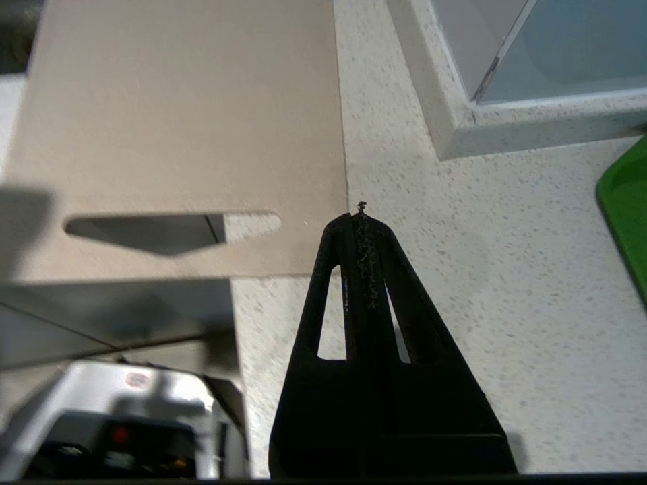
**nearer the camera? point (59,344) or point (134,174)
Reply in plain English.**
In this photo, of point (59,344) and point (134,174), the one closer to the camera is point (134,174).

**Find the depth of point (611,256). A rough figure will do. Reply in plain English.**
Point (611,256) sits 32 centimetres from the camera.

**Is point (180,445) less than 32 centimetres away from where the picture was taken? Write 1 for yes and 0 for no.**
0

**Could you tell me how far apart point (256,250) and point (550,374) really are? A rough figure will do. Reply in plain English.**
Point (550,374) lies at a distance from point (256,250) of about 21 centimetres.

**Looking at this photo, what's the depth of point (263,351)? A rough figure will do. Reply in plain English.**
The camera sees point (263,351) at a depth of 28 centimetres.

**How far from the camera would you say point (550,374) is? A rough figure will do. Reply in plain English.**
The range from the camera to point (550,374) is 29 centimetres.

